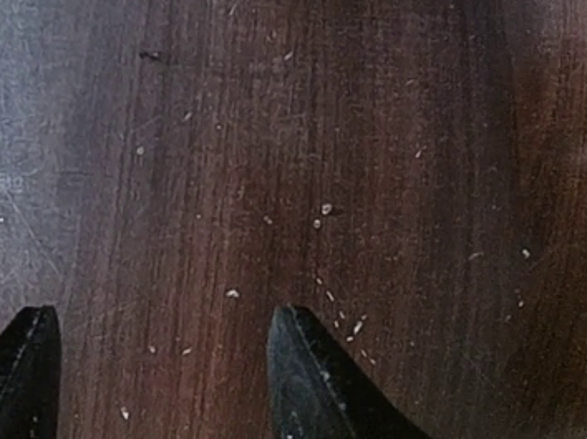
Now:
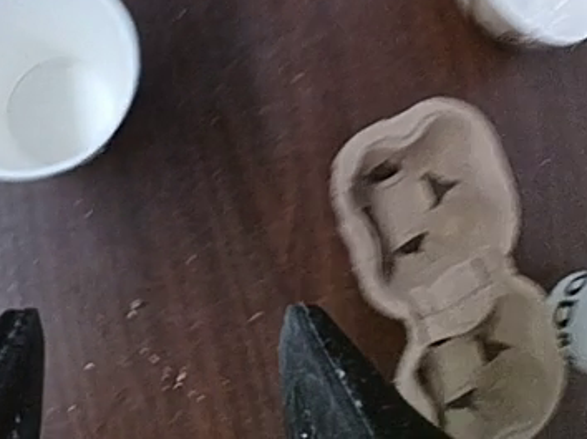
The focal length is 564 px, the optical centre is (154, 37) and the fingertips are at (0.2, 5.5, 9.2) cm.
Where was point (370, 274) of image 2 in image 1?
out of view
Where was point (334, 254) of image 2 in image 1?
[580, 187]
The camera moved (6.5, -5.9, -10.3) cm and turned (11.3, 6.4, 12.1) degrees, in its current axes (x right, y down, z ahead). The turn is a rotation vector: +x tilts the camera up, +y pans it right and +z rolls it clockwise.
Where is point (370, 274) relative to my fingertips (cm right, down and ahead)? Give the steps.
In image 1: out of view, so can't triangulate
Depth by eye ~ 24.3 cm
Right of the camera ~ 10.5 cm
Down from the camera ~ 11.5 cm
From the fingertips = (right, down, depth) - fingertips = (10.5, 11.5, 24.3) - (0.2, 5.5, 9.2) = (10.3, 6.0, 15.1) cm
Between the fingers? no
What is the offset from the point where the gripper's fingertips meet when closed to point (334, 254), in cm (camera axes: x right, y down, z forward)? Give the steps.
In image 1: (580, 187)
Lens distortion: too large to triangulate
Depth by eye ~ 28.9 cm
Right of the camera ~ 10.1 cm
Down from the camera ~ 12.2 cm
From the fingertips = (right, down, depth) - fingertips = (10.1, 12.2, 28.9) - (0.2, 5.5, 9.2) = (9.9, 6.7, 19.7) cm
Between the fingers? no
